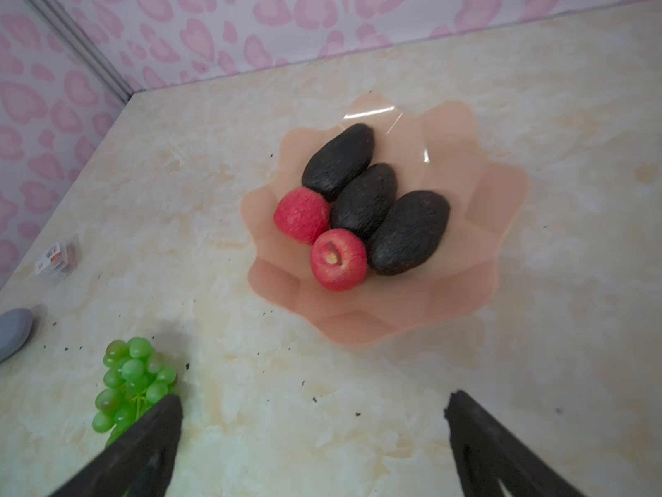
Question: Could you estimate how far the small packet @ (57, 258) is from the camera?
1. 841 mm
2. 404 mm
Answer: 2

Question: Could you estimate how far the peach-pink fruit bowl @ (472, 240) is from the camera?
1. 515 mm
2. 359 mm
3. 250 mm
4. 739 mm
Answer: 3

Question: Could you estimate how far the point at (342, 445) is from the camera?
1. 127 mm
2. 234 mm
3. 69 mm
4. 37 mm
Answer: 2

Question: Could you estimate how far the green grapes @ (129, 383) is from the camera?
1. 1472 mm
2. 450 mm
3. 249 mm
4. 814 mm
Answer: 3

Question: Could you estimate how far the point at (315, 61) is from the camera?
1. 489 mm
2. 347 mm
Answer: 1

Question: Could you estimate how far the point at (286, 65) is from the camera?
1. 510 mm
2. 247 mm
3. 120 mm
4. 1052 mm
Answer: 1

